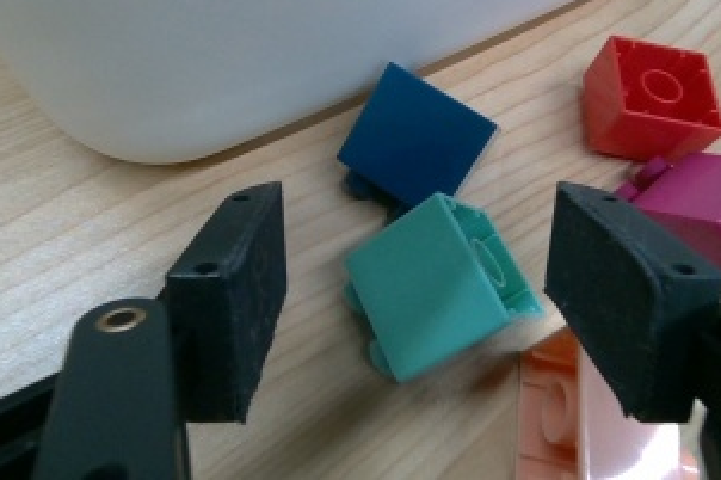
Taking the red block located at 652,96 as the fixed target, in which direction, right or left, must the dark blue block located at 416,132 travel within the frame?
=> right
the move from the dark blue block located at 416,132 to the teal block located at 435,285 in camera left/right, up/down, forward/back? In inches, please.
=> right 0.1 inches, then down 1.4 inches, then back 0.8 inches
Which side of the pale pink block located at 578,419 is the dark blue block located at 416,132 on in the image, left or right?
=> left
